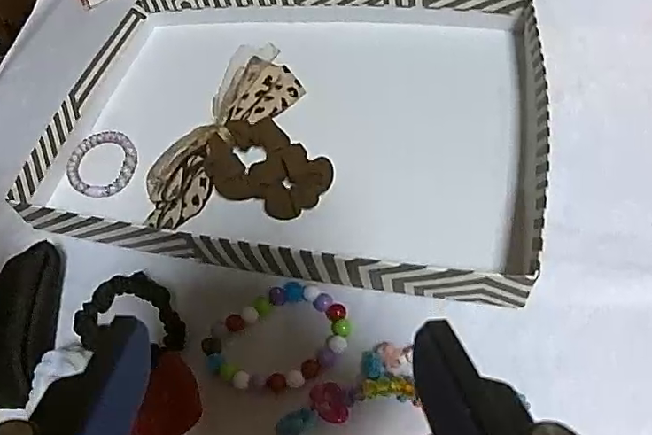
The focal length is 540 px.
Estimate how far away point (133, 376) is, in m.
0.102
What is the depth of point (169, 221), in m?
0.328
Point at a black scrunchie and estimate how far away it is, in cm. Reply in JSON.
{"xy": [135, 284], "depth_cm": 30.6}
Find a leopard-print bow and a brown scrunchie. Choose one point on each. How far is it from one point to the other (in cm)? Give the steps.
Leopard-print bow: at (258, 89), depth ~ 34.6 cm
Brown scrunchie: at (288, 180), depth ~ 31.5 cm
Gap in the image plane ~ 6.2 cm
Depth gap = 34.6 - 31.5 = 3.1 cm
Distance = sqrt(gap in the image plane**2 + depth gap**2) = sqrt(6.2**2 + 3.1**2) = 6.9 cm
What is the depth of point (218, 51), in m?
0.431
